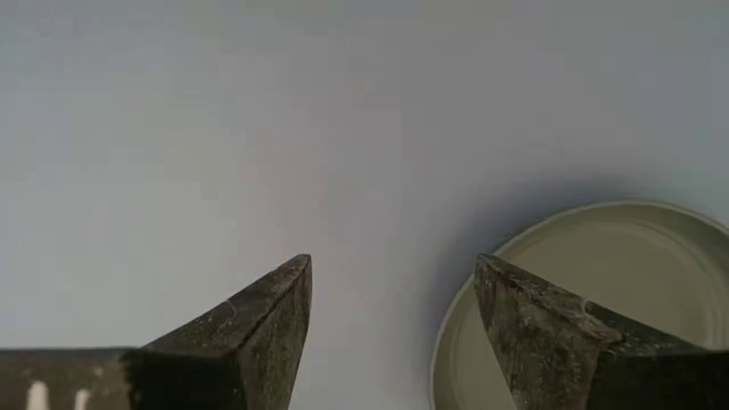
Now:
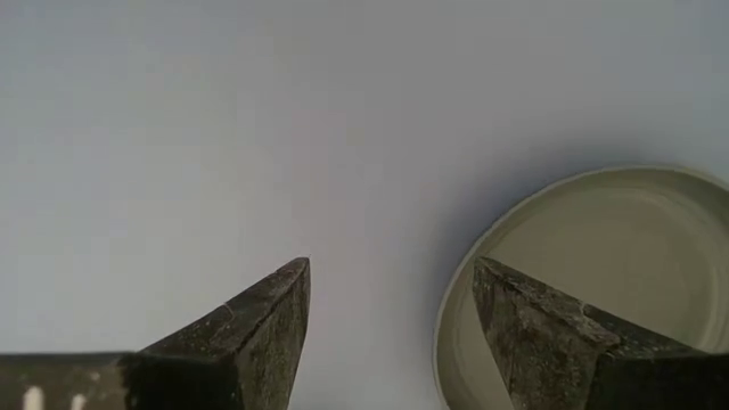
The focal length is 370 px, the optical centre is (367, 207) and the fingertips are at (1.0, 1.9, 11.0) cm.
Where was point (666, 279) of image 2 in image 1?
[660, 312]
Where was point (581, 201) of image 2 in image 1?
[579, 233]
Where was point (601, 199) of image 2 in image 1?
[598, 233]
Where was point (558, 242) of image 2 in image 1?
[557, 271]
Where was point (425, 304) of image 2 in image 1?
[425, 322]
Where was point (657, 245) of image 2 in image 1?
[651, 279]
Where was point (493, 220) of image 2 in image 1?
[495, 248]
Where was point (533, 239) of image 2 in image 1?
[533, 267]
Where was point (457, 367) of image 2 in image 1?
[451, 387]
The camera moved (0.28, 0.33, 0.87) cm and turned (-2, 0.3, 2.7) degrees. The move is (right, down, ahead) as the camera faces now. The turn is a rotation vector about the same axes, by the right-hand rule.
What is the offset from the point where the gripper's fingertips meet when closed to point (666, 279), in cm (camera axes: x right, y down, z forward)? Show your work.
In image 1: (660, 312)
Lens distortion: small
Corrected for the turn = (660, 312) rotated by (2, -0.3, -2.7) degrees = (659, 284)
Parallax in x = 659 − 666 = -7 px, too small to triangulate
Depth by eye ≈ 20.7 cm
Right of the camera ≈ 17.0 cm
Down from the camera ≈ 4.1 cm
From the fingertips = (right, down, depth) − fingertips = (17.0, 4.1, 20.7) − (1.0, 1.9, 11.0) = (16.0, 2.2, 9.7) cm
Between the fingers? no
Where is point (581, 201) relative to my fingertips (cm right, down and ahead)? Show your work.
In image 1: (579, 233)
Lens distortion: small
Corrected for the turn = (579, 233) rotated by (2, -0.3, -2.7) degrees = (577, 210)
Parallax in y = 210 − 201 = 9 px, too small to triangulate
Depth by eye ≈ 19.1 cm
Right of the camera ≈ 11.2 cm
Down from the camera ≈ -0.3 cm
From the fingertips = (right, down, depth) − fingertips = (11.2, -0.3, 19.1) − (1.0, 1.9, 11.0) = (10.2, -2.2, 8.1) cm
Between the fingers? no
